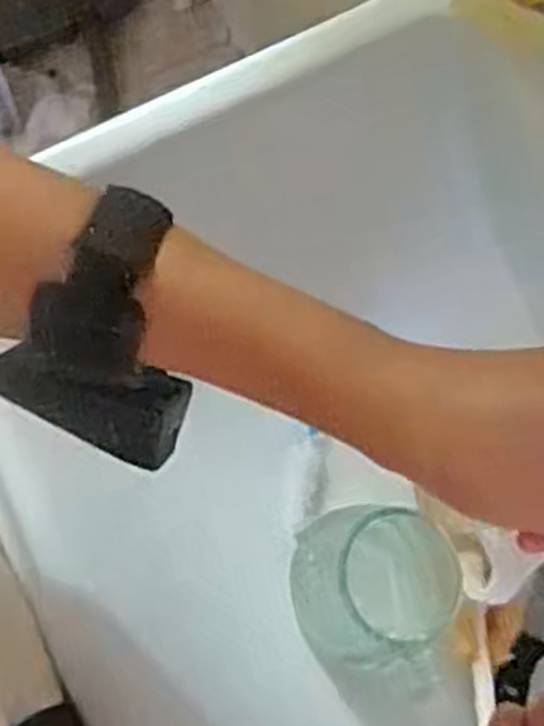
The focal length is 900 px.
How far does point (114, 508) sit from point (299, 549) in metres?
0.11

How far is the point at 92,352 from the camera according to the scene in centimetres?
31.0

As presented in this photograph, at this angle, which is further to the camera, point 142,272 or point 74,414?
point 74,414

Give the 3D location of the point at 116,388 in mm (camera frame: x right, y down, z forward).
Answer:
(-56, 8, 325)

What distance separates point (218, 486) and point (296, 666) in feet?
0.35

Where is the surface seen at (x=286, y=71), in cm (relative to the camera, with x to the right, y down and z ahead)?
(0.8, -16.0, 47.7)

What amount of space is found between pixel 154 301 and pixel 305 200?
0.28 m

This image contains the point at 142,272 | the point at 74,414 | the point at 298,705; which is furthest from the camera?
the point at 298,705

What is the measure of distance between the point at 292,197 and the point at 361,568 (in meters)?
0.23

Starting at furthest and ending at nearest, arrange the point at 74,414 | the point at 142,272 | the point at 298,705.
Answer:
the point at 298,705, the point at 74,414, the point at 142,272

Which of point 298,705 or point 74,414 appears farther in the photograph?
point 298,705

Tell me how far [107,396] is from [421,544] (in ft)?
0.96

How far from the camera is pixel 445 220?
0.53 metres

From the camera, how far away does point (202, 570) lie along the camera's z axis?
0.55 metres

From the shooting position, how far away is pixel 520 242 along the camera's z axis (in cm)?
51.5

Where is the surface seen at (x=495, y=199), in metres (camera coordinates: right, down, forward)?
(0.129, -0.096, 0.517)

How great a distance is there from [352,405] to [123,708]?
0.21 metres

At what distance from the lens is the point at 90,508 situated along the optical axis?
0.56 metres

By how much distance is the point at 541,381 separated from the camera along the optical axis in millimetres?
281

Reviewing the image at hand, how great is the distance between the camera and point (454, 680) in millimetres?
541

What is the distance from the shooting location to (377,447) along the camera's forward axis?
0.29m

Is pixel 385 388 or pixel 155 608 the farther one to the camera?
pixel 155 608

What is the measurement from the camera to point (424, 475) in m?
0.29
